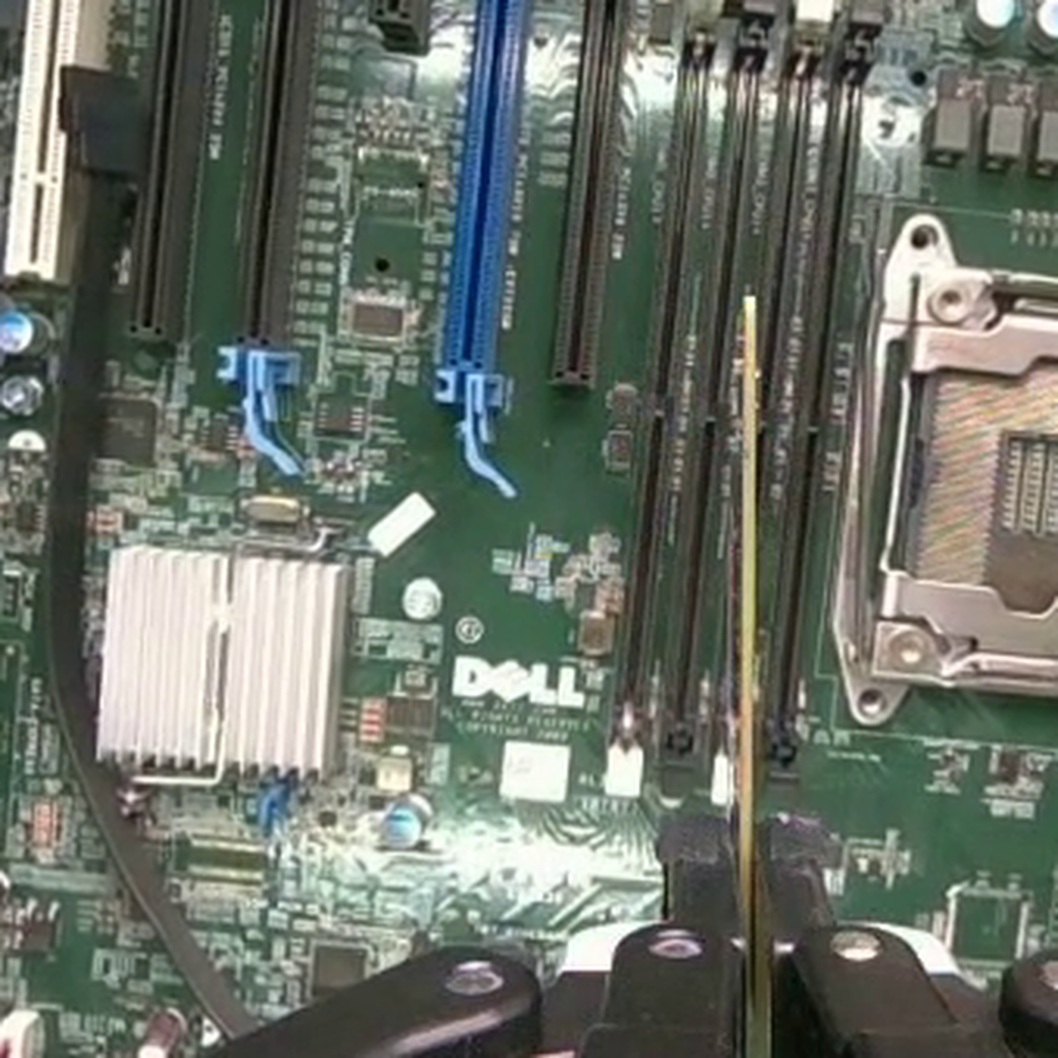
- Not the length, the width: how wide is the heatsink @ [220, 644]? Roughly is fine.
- about 4 cm
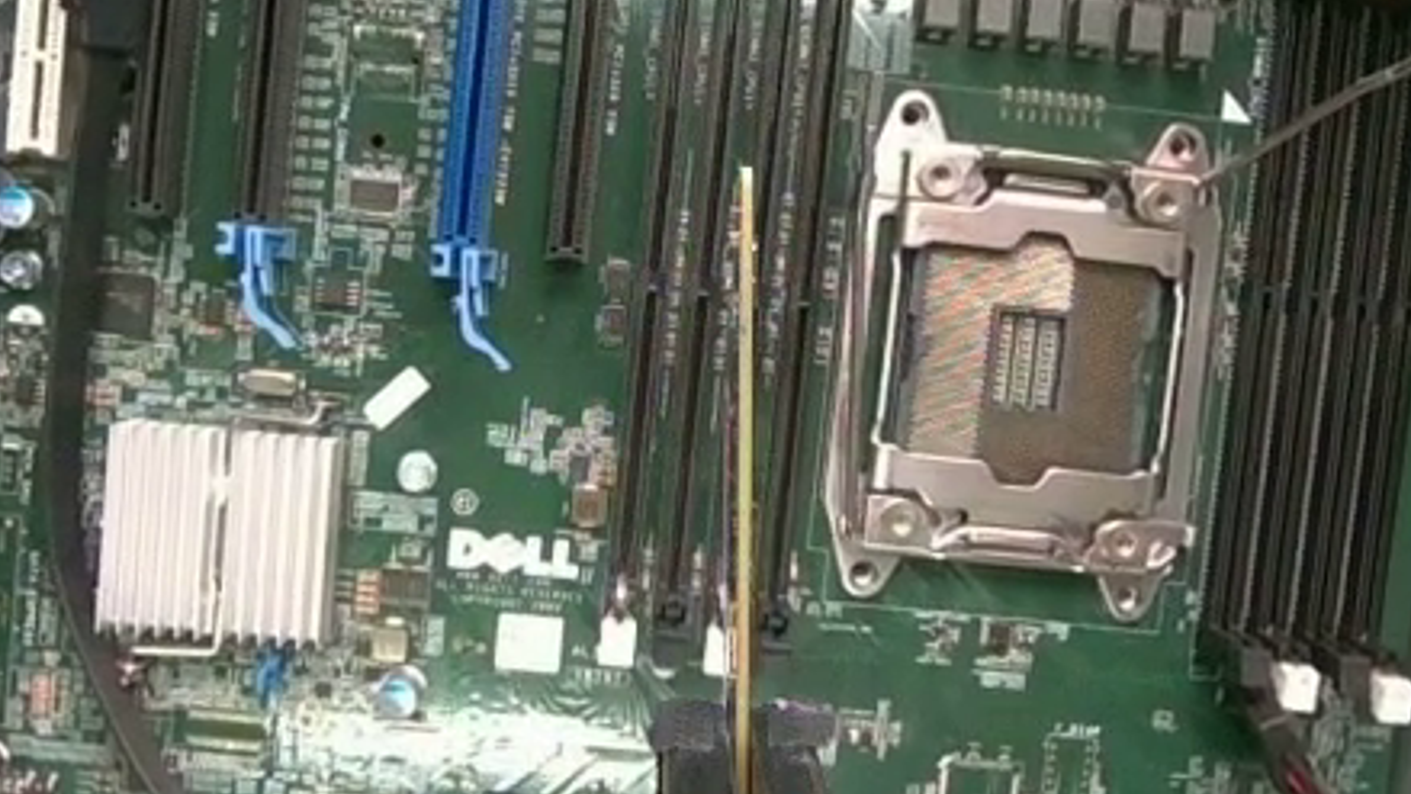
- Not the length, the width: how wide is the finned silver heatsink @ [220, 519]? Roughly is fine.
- about 5 cm
